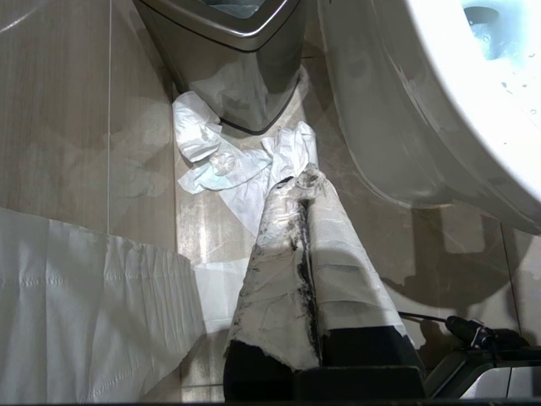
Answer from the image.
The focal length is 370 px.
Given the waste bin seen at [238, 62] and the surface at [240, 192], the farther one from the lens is the surface at [240, 192].
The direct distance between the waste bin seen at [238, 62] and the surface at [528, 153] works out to 35.4 cm.
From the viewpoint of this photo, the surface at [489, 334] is 50.5 cm away.
